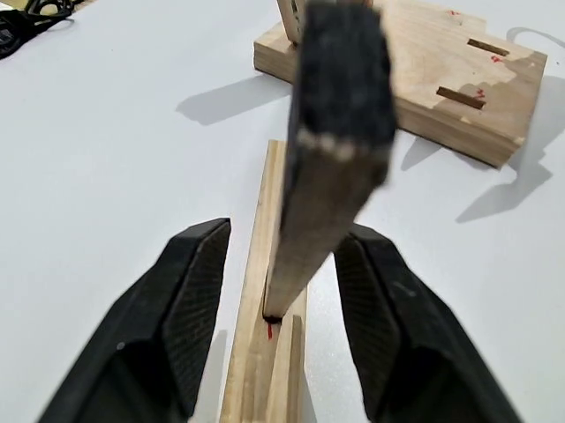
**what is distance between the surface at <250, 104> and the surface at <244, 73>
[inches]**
1.9 inches

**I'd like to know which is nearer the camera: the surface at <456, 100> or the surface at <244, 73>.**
The surface at <456, 100>

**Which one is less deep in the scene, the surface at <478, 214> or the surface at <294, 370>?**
The surface at <294, 370>

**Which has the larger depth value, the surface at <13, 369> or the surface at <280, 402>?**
The surface at <13, 369>

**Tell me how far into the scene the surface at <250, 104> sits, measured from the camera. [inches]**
9.8 inches

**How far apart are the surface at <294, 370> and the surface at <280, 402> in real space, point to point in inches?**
0.5 inches

